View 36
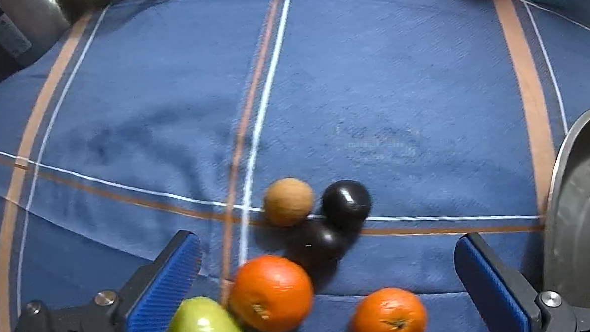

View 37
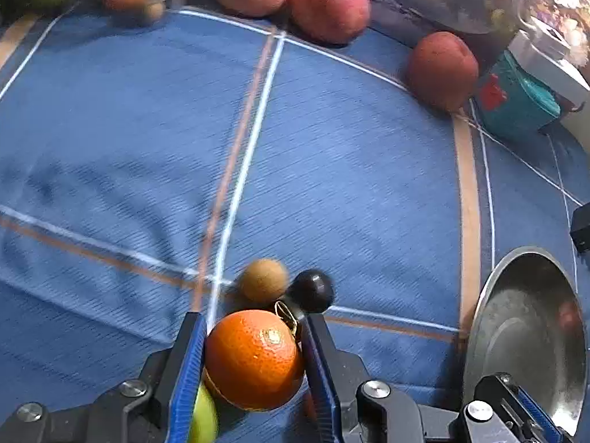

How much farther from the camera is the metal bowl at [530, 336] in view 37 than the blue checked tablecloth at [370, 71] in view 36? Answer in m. 0.045 meters
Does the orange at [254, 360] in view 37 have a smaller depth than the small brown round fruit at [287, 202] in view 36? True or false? true
